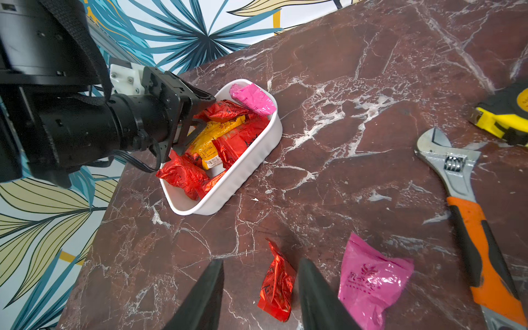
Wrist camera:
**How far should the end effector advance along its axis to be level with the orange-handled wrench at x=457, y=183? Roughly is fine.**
11 centimetres

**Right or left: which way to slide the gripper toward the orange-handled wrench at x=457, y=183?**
Right

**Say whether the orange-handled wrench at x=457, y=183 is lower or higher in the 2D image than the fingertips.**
Higher

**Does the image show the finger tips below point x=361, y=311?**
No

